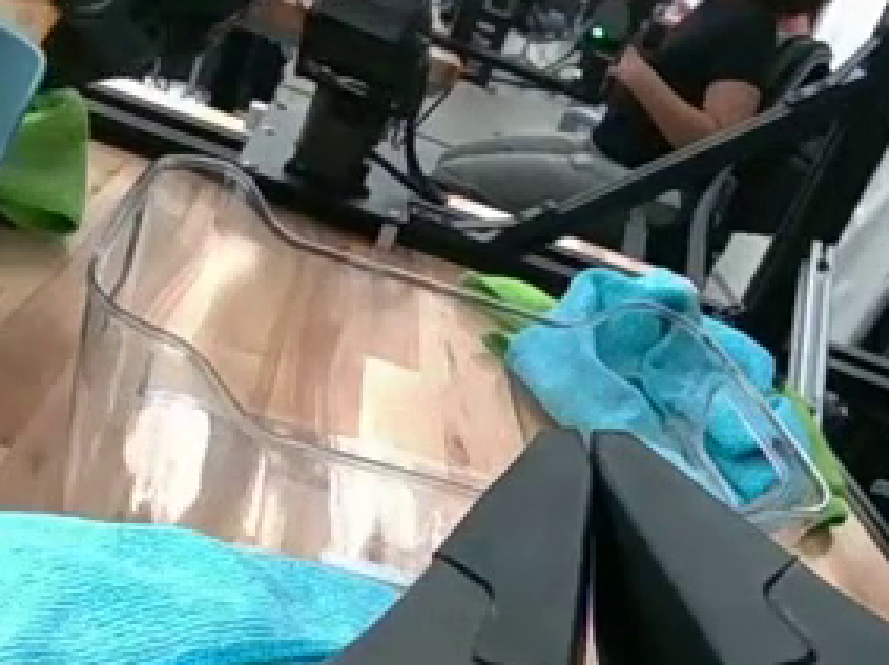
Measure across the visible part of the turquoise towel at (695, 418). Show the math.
True span: about 17.2 cm
Opposite edges: (565, 299), (772, 488)
Span in pixels = sqrt((772 - 565)^2 + (488 - 299)^2) = 280 px
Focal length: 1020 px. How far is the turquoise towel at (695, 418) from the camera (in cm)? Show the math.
Depth = focal length * true span / span in pixels = 1020 * 17.2 / 280 = 62.7 cm
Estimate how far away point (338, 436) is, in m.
0.48
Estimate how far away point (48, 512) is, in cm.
36.4
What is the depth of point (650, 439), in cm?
56.6
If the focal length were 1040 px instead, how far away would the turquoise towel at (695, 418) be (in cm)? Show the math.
Depth = focal length * true span / span in pixels = 1040 * 17.2 / 280 = 63.9 cm
